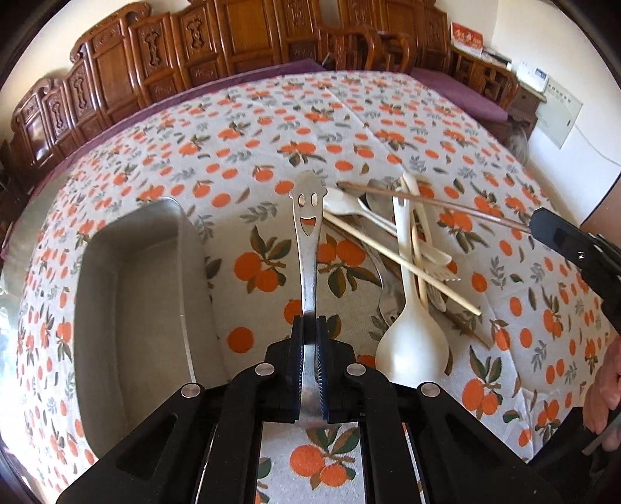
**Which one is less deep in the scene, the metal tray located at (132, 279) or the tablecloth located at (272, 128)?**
the metal tray

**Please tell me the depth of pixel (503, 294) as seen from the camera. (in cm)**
Somewhere near 17.6 cm.

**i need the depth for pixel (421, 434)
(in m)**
0.050 m or so.

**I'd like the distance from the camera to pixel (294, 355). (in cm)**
8.9 cm or so.

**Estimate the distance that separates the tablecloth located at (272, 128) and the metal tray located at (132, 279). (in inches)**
approx 10.9 in

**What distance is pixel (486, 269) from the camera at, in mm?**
Estimated at 190 mm.

